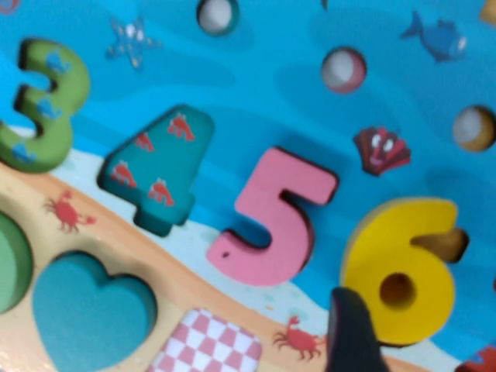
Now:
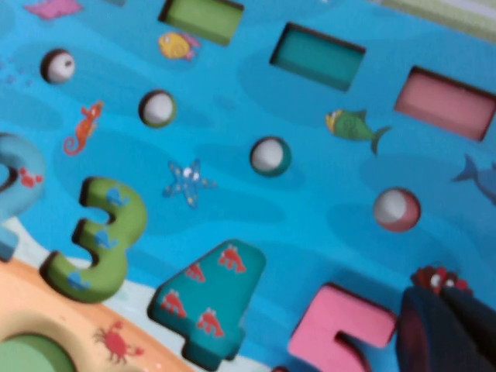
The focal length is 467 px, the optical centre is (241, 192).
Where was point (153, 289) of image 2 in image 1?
[101, 158]
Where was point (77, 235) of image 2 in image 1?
[18, 103]
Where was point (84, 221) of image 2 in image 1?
[25, 87]
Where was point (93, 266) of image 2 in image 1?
[38, 137]
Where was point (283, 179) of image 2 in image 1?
[231, 38]
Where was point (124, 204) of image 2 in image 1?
[66, 71]
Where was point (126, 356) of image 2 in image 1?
[78, 224]
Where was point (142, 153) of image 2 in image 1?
[81, 14]
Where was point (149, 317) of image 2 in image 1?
[98, 186]
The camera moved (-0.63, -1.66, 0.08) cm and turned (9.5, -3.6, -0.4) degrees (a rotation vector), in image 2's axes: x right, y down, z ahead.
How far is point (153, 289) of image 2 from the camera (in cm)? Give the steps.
Match in image 1: (101, 158)
Lens distortion: small
Without the rotation = (101, 158) rotated by (-9.5, 3.6, 0.4) degrees = (132, 235)
Parallax in y = 235 − 289 = -54 px
Pixels from centre = 235 − 192 = 43 px
Depth = (focal length × move down − pixels from centre × move ahead) ÷ parallax = (467 × (-1.66) − 43 × 0.08) ÷ (-54) = (-775.22 − 3.44) ÷ (-54) = -778.66 ÷ (-54) = 14.4 cm
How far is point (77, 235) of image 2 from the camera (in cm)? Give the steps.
Match in image 1: (18, 103)
Lens distortion: small
Without the rotation = (18, 103) rotated by (-9.5, 3.6, 0.4) degrees = (57, 181)
Parallax in y = 181 − 235 = -54 px
Pixels from centre = 181 − 192 = -11 px
Depth = (focal length × move down − pixels from centre × move ahead) ÷ parallax = (467 × (-1.66) − (-11) × 0.08) ÷ (-54) = (-775.22 − (-0.88)) ÷ (-54) = -774.34 ÷ (-54) = 14.3 cm
